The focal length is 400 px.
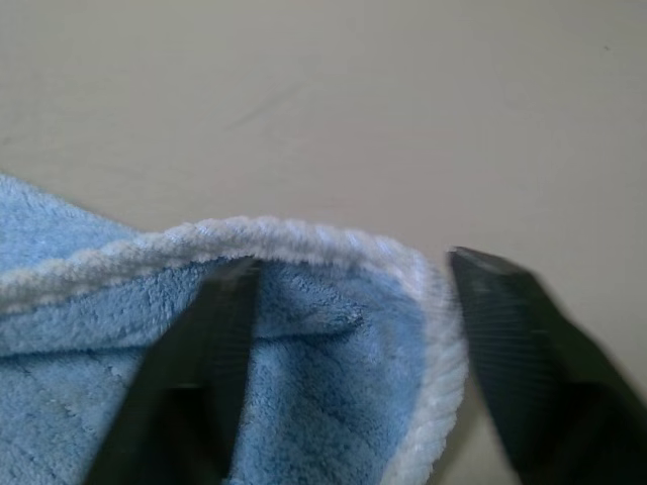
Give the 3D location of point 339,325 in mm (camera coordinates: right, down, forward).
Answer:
(6, 21, 101)

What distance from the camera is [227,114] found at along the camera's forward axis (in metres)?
0.17

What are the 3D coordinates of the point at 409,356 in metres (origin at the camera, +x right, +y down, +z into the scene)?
(0.023, 0.027, 0.097)

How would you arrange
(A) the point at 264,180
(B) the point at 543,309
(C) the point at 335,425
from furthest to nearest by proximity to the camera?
(A) the point at 264,180, (C) the point at 335,425, (B) the point at 543,309

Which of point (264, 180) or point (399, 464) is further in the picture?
point (264, 180)

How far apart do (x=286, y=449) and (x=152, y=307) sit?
4.6 centimetres

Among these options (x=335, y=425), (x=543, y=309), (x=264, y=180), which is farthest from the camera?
(x=264, y=180)

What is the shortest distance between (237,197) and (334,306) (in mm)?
67

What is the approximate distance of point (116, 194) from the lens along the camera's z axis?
14.5cm

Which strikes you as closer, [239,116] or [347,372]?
[347,372]

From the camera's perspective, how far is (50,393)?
0.09 meters

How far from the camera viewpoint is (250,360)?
0.08 m

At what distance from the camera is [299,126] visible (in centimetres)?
17.1

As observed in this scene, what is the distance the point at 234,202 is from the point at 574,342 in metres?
0.11

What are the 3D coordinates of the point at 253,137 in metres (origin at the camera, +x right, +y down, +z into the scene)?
(-0.026, -0.044, 0.165)

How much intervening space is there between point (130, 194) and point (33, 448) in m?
0.09

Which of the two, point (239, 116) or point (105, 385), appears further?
point (239, 116)

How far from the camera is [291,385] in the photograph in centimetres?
10.2

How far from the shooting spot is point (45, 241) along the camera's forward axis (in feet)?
0.35

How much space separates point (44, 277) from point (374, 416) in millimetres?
83

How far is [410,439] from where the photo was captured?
0.09 m

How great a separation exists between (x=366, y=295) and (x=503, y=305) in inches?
1.27

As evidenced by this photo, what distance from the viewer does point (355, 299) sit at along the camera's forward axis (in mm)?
99
